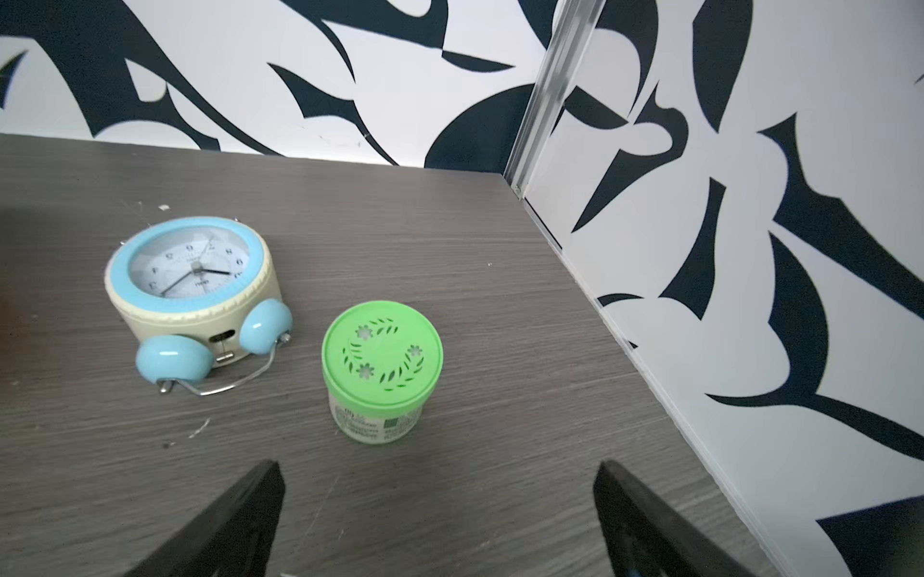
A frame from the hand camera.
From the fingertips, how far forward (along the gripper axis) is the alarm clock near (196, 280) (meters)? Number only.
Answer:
0.103
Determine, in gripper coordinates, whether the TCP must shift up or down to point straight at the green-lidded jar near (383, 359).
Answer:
down
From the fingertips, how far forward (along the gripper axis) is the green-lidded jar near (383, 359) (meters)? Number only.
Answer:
0.079
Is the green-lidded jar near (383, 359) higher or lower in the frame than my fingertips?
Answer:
higher
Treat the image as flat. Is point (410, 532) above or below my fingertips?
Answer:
below
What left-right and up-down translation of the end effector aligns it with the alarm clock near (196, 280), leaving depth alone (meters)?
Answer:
left by 0.146; up by 0.010
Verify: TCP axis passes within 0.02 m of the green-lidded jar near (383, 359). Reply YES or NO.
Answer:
NO
